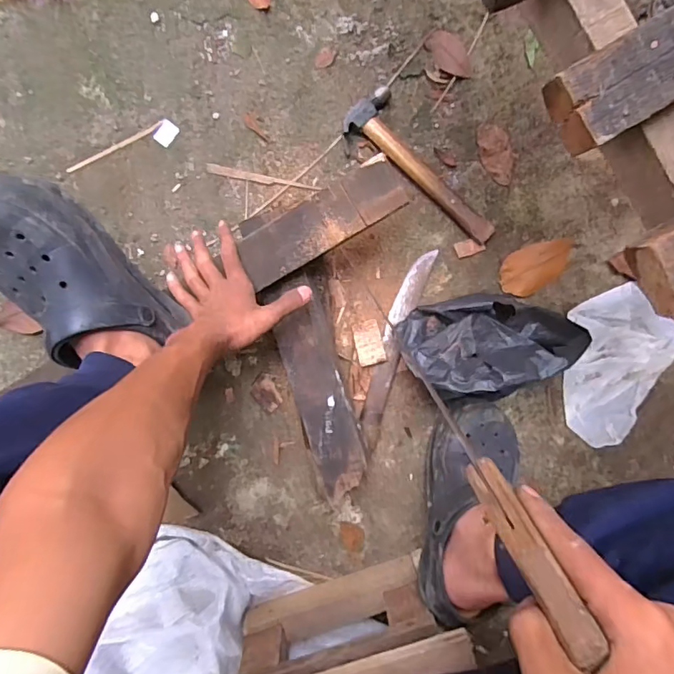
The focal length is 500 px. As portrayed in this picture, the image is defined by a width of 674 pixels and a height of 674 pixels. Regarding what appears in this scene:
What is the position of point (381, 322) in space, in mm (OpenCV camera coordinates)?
(61, -20, 692)

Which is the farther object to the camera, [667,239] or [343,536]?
[343,536]

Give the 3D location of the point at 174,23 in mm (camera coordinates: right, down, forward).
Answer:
(-212, -410, 648)

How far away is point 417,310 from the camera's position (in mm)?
652

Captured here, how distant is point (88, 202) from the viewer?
67.3 centimetres

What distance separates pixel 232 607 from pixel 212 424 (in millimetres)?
243

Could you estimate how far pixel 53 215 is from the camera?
44.7 centimetres

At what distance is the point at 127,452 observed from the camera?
299 mm

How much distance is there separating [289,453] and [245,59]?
1.755 ft

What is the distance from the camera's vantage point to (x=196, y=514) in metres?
0.711

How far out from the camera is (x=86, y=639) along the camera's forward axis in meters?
0.224

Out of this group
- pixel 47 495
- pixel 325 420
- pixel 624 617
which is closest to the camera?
pixel 624 617

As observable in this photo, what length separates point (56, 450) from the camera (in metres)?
0.275

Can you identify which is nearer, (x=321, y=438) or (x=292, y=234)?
(x=292, y=234)

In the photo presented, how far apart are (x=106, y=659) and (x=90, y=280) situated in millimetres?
489

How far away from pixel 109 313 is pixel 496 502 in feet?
1.232

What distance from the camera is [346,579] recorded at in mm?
715

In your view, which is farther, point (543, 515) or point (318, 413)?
point (318, 413)

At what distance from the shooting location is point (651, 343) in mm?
696

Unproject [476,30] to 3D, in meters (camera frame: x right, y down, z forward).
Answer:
(0.183, -0.401, 0.651)

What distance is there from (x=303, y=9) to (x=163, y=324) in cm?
45.3

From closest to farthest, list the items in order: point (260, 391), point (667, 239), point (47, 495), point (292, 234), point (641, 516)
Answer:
point (47, 495)
point (667, 239)
point (641, 516)
point (292, 234)
point (260, 391)

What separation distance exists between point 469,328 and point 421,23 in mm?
404
